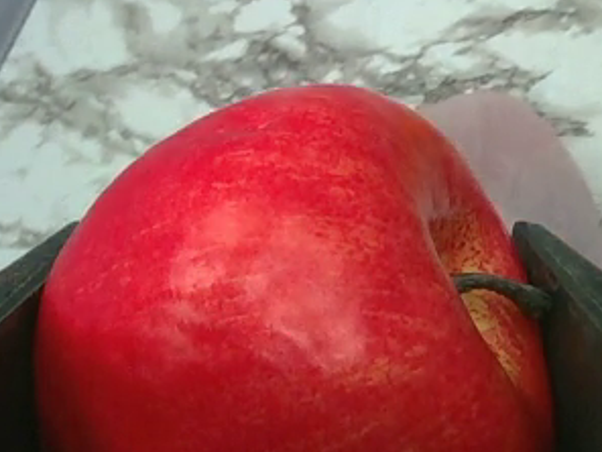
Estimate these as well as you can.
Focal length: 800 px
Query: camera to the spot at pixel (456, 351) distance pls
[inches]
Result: about 3.7 in
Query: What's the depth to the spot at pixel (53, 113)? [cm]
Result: about 71.9 cm
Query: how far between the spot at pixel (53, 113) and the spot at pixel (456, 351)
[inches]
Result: about 26.7 in
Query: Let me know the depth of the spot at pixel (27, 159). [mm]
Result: about 709 mm
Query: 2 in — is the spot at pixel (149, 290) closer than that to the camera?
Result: no
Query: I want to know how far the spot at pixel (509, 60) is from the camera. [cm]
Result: about 56.2 cm
